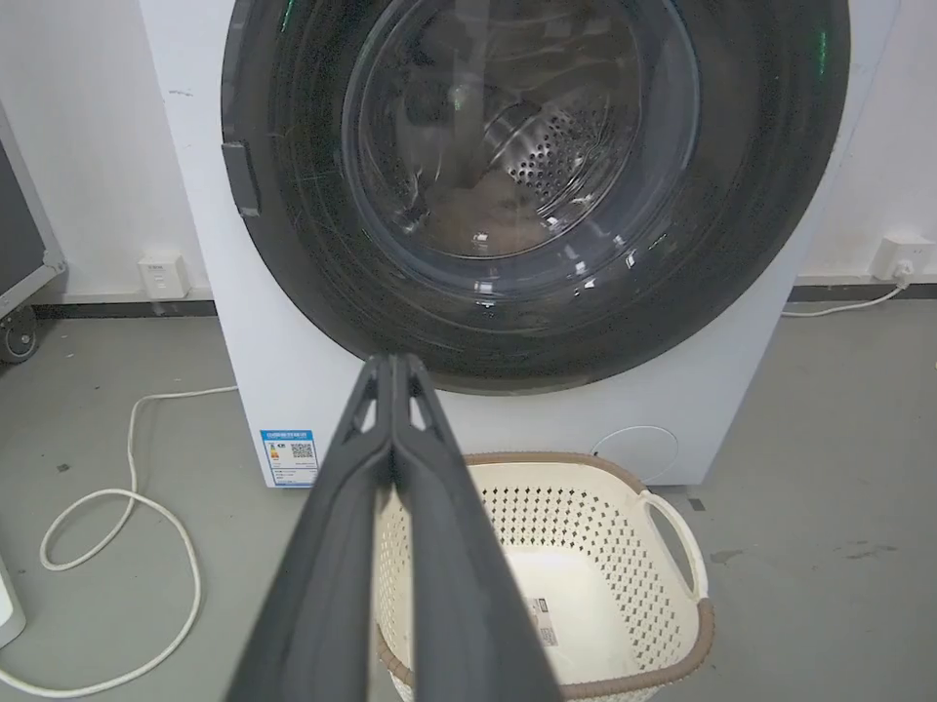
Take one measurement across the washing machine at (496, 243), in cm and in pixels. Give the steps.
Actual span ≈ 60.1 cm
Endpoints: (200, 243), (807, 243)
Span in pixels = 807 − 200 = 607 px
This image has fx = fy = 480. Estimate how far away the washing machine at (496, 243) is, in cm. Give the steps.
Distance from the camera = focal length × actual span / span in pixels = 480 × 60.1 / 607 = 47.5 cm
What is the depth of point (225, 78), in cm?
37.2
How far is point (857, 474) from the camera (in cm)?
68.2
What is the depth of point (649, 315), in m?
0.460
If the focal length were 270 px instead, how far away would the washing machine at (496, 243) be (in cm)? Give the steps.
Distance from the camera = focal length × actual span / span in pixels = 270 × 60.1 / 607 = 26.7 cm
